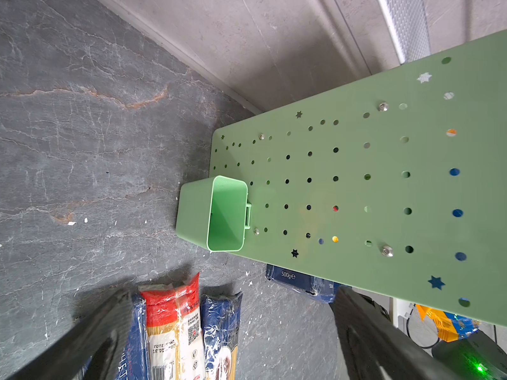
Operator: Is the green cup at a distance of less than 0.1 m from the tips of the gripper fingers? Write 1 for yes and 0 for no.
Robot: 0
